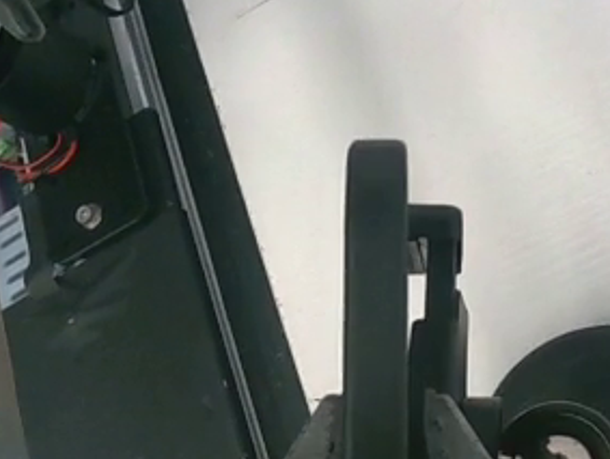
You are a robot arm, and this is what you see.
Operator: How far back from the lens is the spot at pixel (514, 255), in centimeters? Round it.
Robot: The spot at pixel (514, 255) sits about 36 centimeters away.
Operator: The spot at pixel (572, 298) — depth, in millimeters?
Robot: Roughly 345 millimeters from the viewpoint.
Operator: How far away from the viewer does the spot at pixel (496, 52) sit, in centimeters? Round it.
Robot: That's 39 centimeters.
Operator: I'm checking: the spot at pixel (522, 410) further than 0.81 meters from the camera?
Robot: no
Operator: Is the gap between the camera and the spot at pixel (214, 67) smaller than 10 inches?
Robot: no
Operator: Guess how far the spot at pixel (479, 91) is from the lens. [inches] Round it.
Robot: Approximately 15 inches.
